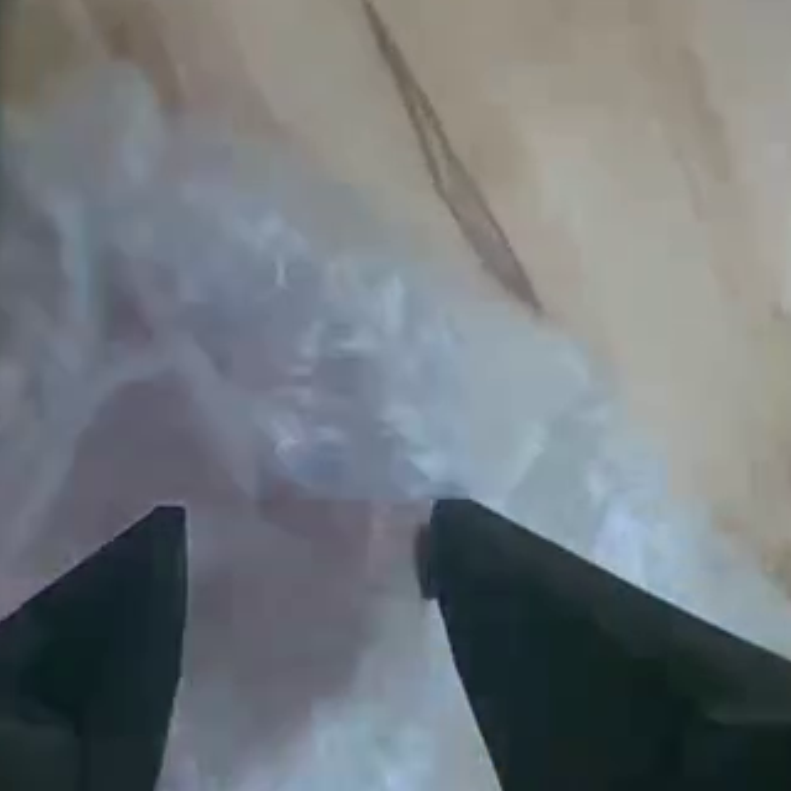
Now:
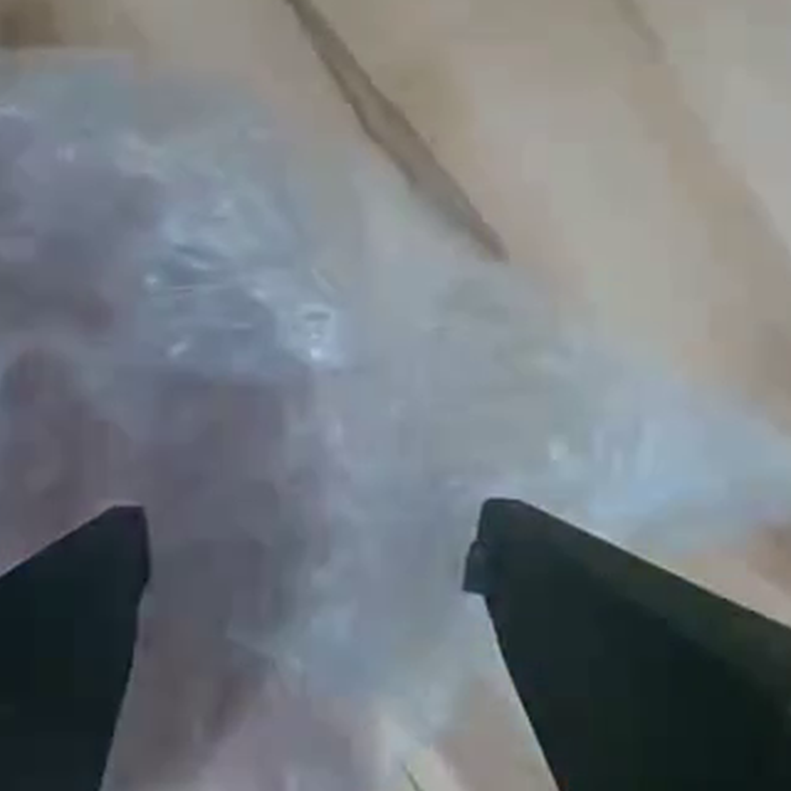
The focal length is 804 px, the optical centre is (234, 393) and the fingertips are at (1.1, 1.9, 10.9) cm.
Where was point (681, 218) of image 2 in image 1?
[716, 308]
